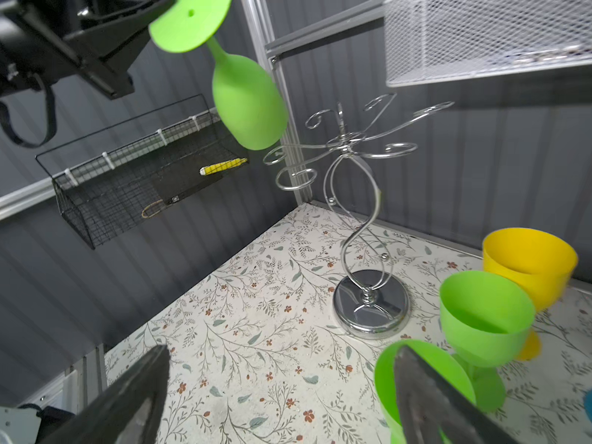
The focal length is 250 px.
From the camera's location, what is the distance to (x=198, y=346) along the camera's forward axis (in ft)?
1.778

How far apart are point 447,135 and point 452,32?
218mm

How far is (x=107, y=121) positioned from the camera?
51.3 centimetres

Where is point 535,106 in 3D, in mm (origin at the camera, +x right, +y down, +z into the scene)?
(361, -164, 396)

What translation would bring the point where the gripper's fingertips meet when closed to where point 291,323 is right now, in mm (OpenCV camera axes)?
(-5, 151, 432)

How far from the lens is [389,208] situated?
70.8 centimetres

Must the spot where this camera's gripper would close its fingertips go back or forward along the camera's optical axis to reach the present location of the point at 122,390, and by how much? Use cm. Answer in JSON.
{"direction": "back", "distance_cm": 2.9}

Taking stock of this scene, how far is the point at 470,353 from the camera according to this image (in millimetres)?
298

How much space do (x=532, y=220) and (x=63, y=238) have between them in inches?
37.28

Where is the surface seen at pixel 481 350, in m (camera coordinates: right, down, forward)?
(0.199, 0.129, 0.284)

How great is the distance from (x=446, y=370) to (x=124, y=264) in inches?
27.17

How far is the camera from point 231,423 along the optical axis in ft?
1.342

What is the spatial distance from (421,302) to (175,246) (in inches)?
24.40

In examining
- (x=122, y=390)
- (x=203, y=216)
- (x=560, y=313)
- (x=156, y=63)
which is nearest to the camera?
(x=122, y=390)

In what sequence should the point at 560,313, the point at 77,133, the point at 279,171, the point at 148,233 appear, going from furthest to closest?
the point at 279,171, the point at 148,233, the point at 77,133, the point at 560,313

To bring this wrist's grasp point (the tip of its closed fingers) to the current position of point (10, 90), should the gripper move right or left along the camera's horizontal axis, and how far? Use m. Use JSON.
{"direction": "left", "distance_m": 0.237}

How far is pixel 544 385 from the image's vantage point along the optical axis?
35.8 cm

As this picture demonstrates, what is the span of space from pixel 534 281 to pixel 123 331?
84.9 centimetres

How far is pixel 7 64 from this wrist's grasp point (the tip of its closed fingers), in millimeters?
285

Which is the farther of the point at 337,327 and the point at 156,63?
the point at 156,63

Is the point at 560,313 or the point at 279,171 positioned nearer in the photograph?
the point at 560,313

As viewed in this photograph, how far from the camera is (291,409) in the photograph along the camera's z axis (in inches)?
15.97

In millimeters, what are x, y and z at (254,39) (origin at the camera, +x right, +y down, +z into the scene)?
(-118, -479, 681)

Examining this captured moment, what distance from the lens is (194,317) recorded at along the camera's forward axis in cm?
61.0

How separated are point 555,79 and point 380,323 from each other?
42.7cm

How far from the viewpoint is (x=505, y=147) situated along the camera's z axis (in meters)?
0.448

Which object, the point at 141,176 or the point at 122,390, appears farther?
the point at 141,176
